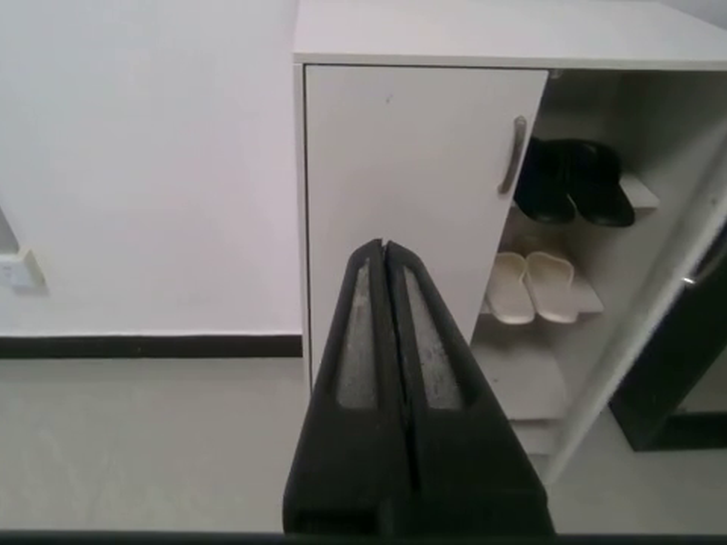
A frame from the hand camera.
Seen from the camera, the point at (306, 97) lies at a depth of fifty-one centimetres.
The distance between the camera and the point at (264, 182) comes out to ninety centimetres.
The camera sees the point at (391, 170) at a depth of fifty-eight centimetres.
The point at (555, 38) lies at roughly fifty-seven centimetres from the camera.
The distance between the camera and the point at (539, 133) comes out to ninety centimetres.
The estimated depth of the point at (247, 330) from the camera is one hundred fourteen centimetres.
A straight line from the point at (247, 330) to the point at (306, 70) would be seventy-six centimetres long.
